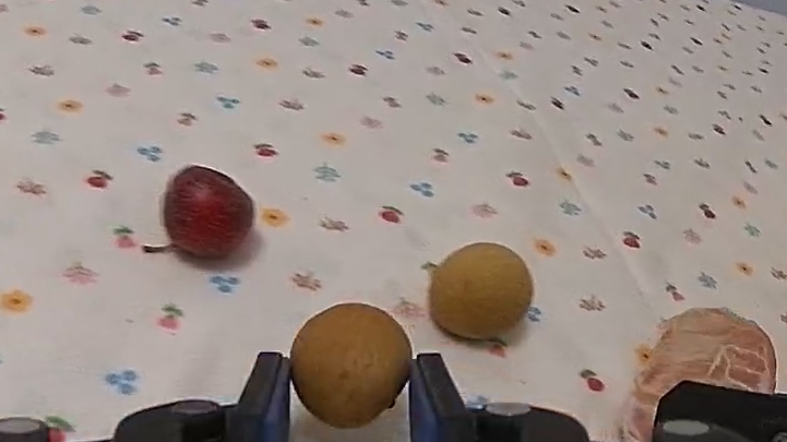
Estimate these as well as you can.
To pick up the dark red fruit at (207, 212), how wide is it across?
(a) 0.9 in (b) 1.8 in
a
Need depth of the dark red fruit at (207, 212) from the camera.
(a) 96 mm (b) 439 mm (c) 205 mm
c
